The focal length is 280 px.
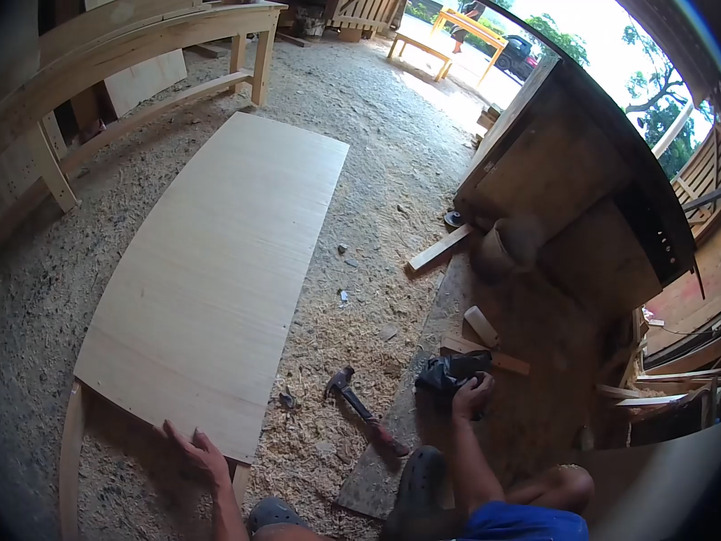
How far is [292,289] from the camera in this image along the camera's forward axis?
2.141 ft

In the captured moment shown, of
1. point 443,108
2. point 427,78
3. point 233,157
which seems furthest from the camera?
point 427,78

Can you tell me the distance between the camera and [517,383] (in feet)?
2.68

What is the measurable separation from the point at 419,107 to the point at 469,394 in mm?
1688

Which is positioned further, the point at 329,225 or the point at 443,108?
the point at 443,108

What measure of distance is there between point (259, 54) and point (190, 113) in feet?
1.30

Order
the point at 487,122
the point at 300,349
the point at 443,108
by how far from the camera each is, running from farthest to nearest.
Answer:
the point at 443,108 > the point at 487,122 > the point at 300,349

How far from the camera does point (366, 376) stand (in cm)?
69.8

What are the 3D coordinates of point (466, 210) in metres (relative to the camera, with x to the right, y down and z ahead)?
(0.471, -0.260, 1.141)

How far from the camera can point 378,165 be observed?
1095mm

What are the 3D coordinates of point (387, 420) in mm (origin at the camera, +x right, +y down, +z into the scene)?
(75, 392, 645)

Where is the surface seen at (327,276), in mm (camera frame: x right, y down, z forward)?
(-95, 18, 787)

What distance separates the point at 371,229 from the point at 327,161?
0.28m

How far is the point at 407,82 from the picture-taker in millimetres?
1756

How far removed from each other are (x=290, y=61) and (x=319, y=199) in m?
1.30

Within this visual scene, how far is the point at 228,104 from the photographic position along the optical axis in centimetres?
99.6

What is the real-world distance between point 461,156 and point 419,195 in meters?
0.51

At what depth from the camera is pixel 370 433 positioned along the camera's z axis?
2.001 ft

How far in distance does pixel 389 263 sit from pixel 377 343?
27.1 centimetres

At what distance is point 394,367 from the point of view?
2.377ft

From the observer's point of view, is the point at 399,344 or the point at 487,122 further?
the point at 487,122

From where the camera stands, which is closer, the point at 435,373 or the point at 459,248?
the point at 435,373

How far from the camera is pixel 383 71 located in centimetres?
174.2
